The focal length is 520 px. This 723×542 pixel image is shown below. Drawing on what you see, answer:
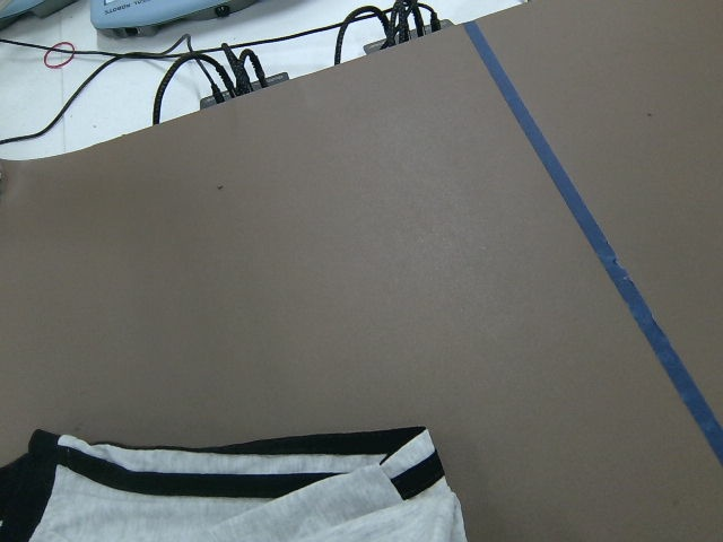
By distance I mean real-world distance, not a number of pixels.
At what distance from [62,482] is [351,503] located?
0.531ft

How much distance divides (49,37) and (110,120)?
0.18m

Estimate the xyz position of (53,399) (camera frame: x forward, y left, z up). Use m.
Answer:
(0.314, 0.186, -0.078)

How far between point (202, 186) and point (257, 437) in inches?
7.10

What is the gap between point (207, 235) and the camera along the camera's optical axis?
0.35m

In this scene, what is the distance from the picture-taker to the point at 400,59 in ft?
1.31

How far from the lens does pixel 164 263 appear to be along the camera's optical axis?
34.5cm

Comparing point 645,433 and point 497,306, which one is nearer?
point 645,433

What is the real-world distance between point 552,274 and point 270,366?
0.17m

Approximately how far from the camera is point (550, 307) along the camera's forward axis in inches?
11.75

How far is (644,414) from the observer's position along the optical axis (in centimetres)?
26.7

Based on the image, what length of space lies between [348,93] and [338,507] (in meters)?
0.28

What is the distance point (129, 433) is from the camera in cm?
29.9

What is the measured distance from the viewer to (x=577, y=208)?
1.064 ft

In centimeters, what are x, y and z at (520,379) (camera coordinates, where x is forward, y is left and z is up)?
(28.3, -8.5, -6.0)

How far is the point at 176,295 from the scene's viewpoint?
1.093 feet

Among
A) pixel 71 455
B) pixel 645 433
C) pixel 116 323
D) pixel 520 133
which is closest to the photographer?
pixel 645 433

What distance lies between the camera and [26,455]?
0.30 meters

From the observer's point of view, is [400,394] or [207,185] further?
[207,185]

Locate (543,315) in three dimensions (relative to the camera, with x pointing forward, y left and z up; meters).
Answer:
(0.297, -0.103, -0.026)

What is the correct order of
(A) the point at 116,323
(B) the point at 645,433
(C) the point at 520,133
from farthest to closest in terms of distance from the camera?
(C) the point at 520,133 > (A) the point at 116,323 > (B) the point at 645,433

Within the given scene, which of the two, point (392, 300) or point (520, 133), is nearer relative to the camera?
point (392, 300)

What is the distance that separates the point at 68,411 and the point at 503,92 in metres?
0.35
